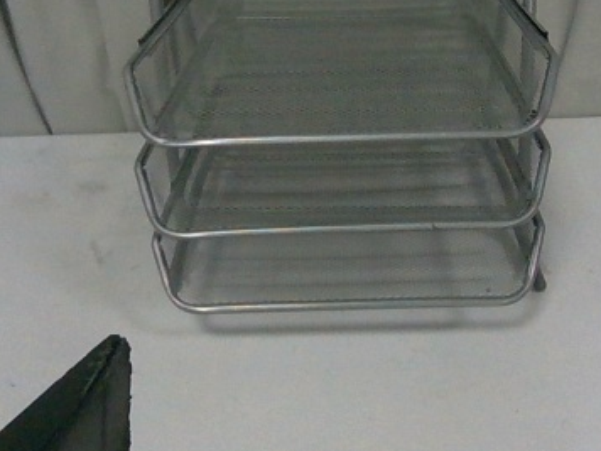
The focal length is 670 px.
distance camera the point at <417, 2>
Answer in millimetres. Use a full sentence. The camera sees the point at <417, 2> at a depth of 674 mm.
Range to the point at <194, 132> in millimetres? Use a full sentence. The camera is separated from the point at <194, 132> by 409 mm.
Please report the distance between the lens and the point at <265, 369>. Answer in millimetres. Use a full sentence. The point at <265, 369> appears at a camera distance of 465 mm.
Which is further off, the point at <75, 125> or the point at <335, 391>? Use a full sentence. Comparing the point at <335, 391> and the point at <75, 125>, the more distant object is the point at <75, 125>.
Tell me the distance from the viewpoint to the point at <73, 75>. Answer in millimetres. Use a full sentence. The photo places the point at <73, 75> at a depth of 720 mm.
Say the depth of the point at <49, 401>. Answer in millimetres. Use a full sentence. The point at <49, 401> lies at roughly 85 mm from the camera.
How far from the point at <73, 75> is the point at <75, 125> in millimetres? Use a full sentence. Measured in 3D, the distance from the point at <75, 125> to the point at <73, 75> is 67 mm.
